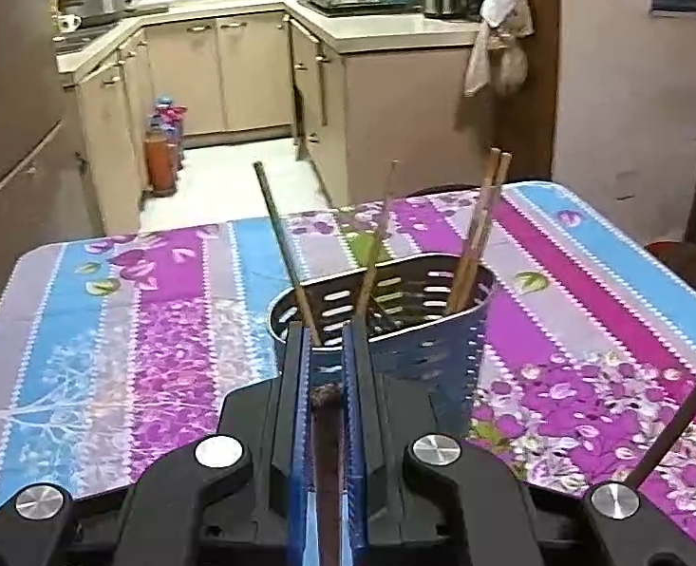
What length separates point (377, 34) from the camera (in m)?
1.662

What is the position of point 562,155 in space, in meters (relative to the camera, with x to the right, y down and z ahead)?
(0.656, -0.369, 1.664)

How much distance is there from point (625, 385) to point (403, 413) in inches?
18.07

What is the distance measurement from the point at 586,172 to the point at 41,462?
1712 millimetres

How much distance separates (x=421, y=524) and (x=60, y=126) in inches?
52.42

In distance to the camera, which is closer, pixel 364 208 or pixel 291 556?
pixel 291 556

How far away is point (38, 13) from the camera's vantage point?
1015 millimetres

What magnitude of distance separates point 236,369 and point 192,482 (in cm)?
46.3

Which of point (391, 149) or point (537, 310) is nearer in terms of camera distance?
point (537, 310)

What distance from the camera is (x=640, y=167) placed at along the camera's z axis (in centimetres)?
178.0

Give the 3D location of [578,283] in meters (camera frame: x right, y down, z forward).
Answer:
(0.258, 0.007, 0.624)

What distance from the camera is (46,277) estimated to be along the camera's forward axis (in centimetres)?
66.4

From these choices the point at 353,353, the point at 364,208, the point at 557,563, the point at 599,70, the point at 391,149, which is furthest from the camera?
the point at 391,149

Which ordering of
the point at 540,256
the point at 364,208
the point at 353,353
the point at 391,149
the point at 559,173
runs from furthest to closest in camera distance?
the point at 391,149 > the point at 559,173 > the point at 364,208 > the point at 540,256 > the point at 353,353

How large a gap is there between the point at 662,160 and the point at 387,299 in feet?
5.821

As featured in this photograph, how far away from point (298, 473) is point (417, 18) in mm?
2170

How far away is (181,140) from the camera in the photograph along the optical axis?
2.991 metres

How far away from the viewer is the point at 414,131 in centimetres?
184.0

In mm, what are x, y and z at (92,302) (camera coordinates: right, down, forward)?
(-288, 30, 621)

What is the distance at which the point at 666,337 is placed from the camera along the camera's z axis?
0.529 meters

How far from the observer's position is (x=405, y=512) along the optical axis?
0.079 m

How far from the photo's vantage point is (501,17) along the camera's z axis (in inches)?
58.97

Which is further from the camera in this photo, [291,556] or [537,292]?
[537,292]
